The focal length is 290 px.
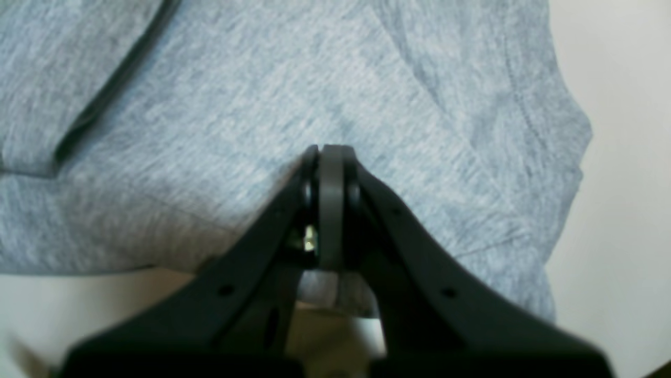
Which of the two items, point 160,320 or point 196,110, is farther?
point 196,110

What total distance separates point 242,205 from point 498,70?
0.13 meters

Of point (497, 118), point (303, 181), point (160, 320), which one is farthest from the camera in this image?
point (497, 118)

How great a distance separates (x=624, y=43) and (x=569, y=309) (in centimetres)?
15.2

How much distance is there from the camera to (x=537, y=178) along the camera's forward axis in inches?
5.50

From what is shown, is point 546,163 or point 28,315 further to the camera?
point 546,163

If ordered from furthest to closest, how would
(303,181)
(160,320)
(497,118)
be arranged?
(497,118)
(303,181)
(160,320)

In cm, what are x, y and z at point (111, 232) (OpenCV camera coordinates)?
(-7.1, 1.4, 9.0)

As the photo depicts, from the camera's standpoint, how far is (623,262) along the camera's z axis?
161 millimetres

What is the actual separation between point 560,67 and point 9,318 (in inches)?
10.20

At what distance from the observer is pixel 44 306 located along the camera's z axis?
99 millimetres

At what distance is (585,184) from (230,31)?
18.8 centimetres

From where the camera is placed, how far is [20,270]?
89 millimetres

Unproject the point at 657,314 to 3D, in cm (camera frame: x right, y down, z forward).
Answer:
(19.3, 7.5, 16.9)

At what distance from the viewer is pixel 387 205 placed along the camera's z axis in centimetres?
8.4

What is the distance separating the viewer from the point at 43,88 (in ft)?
0.28

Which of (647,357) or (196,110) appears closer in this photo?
(196,110)

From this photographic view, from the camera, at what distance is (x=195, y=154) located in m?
0.10

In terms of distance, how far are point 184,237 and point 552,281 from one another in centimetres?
17.5

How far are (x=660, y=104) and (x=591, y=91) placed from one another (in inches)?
2.15

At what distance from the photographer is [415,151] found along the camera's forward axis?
113 millimetres

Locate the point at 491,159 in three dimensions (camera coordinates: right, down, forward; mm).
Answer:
(72, -14, 132)

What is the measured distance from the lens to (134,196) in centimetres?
9.1
